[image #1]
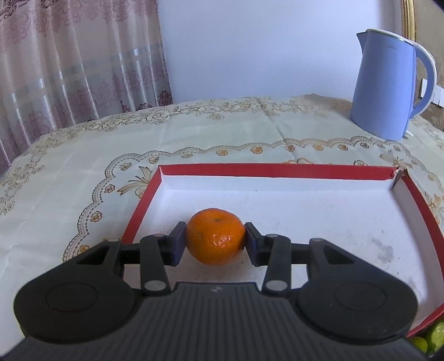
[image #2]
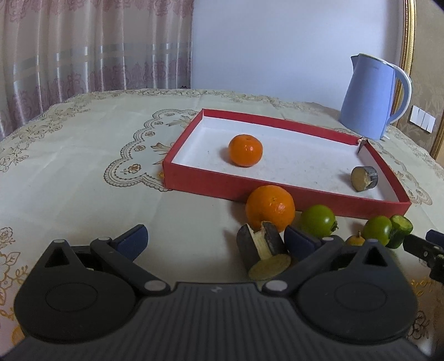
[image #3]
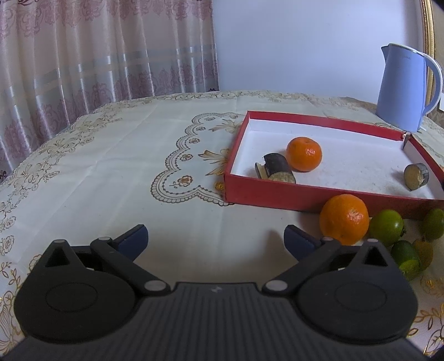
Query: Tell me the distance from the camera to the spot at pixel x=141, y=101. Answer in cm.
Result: 57.0 centimeters.
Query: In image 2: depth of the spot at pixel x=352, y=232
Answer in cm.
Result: I'd say 18.1 centimeters.
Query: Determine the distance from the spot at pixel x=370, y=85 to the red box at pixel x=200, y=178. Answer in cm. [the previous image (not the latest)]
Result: Estimated: 52.2 centimeters.
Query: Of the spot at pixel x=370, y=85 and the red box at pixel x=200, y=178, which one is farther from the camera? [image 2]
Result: The spot at pixel x=370, y=85, it's more distant.
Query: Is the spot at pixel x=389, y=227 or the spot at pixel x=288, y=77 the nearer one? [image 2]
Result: The spot at pixel x=389, y=227, I think.
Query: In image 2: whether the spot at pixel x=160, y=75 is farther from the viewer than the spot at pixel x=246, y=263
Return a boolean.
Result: True
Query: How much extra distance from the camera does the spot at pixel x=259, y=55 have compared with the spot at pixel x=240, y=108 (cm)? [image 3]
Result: Estimated 59.2 centimeters.
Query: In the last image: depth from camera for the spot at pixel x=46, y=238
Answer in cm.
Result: The camera is 16.1 centimeters from the spot at pixel x=46, y=238.
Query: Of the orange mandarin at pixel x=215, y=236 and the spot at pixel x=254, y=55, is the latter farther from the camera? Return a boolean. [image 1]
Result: True
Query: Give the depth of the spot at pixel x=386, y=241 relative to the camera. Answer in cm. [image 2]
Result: Estimated at 14.7 centimeters.
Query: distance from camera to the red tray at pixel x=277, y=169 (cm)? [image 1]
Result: Somewhere near 21.8 centimeters.
